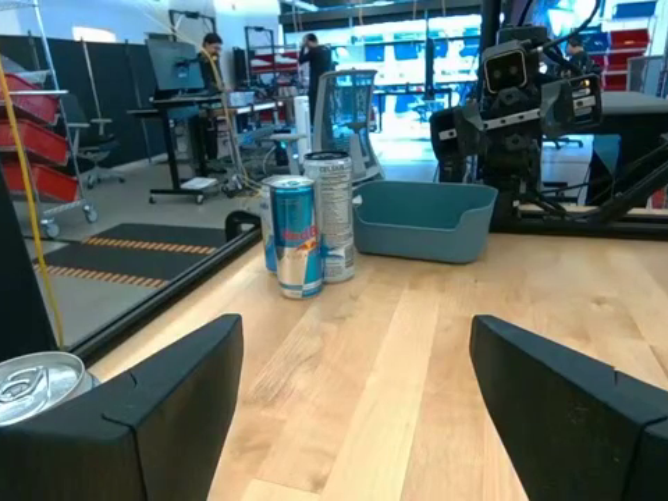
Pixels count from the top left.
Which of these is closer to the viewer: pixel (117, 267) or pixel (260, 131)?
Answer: pixel (117, 267)
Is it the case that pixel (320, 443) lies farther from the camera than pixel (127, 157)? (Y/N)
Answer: N
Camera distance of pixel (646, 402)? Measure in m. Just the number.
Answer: 0.06
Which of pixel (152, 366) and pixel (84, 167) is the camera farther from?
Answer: pixel (84, 167)
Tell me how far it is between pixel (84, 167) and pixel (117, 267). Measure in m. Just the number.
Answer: 2.17
